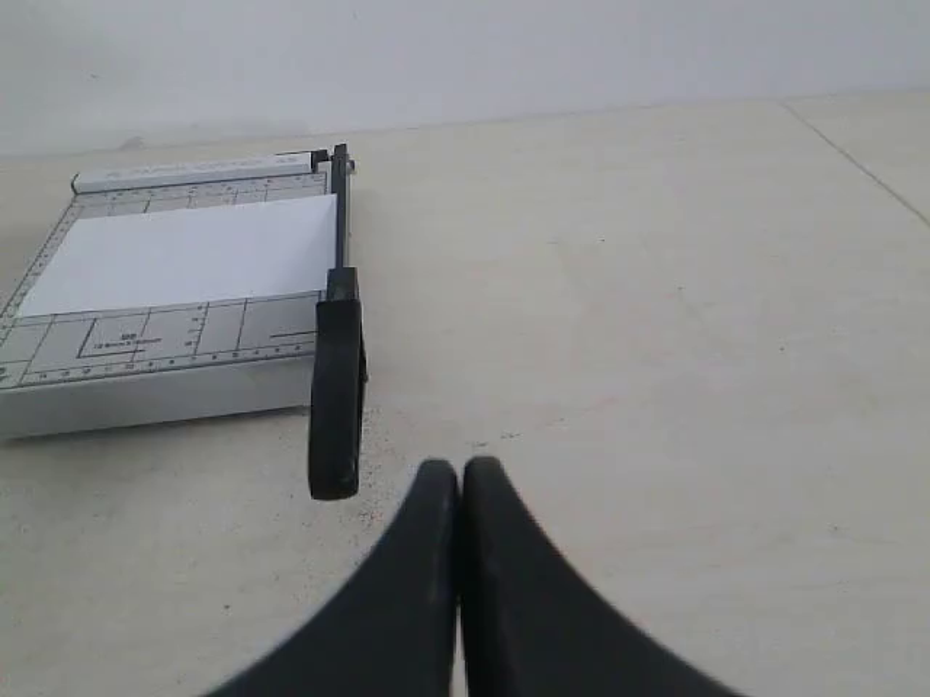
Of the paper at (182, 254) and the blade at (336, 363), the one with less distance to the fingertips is the blade.
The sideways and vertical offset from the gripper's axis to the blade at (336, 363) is 49mm left and 47mm down.
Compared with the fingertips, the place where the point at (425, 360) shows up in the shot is higher.
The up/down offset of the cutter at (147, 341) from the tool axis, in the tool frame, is 63mm down.
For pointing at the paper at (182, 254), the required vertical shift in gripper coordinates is down.
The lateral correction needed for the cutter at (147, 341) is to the left.
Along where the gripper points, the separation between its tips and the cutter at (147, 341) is 231mm.
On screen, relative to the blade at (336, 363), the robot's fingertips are lower.
